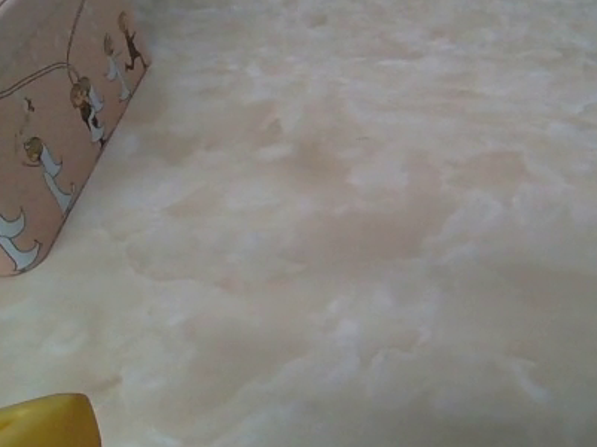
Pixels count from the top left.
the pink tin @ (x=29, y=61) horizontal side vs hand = left
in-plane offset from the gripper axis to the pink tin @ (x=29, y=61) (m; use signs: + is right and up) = (-0.148, 0.020)
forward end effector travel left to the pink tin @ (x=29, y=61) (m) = 0.175
